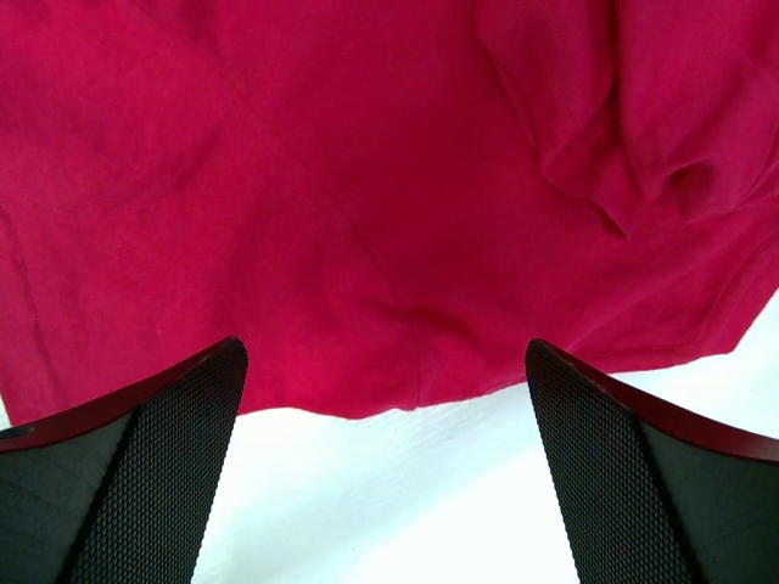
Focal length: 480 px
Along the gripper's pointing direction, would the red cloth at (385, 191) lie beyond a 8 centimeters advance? no
